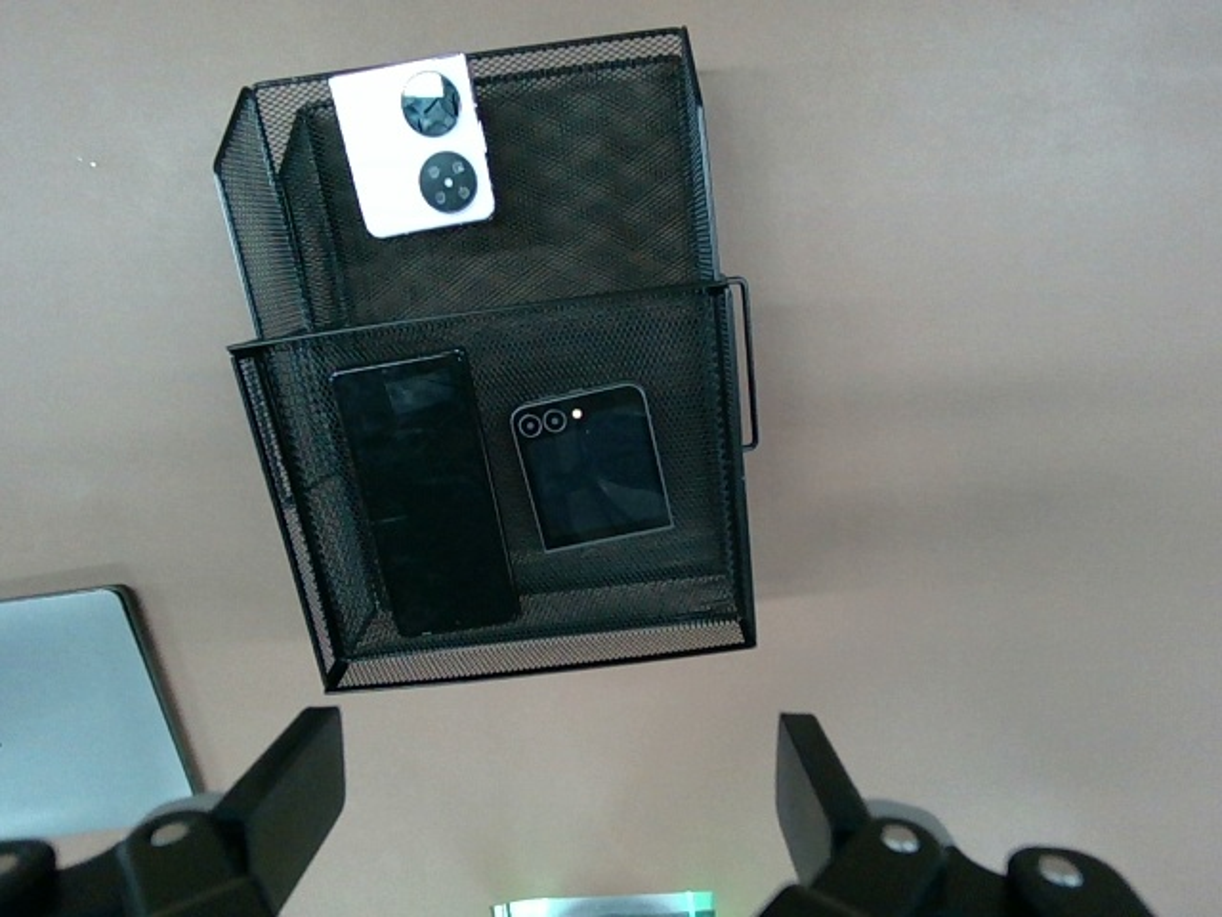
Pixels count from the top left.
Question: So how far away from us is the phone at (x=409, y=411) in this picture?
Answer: Looks like 38.9 centimeters.

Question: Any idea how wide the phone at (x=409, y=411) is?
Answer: Looks like 7.2 centimeters.

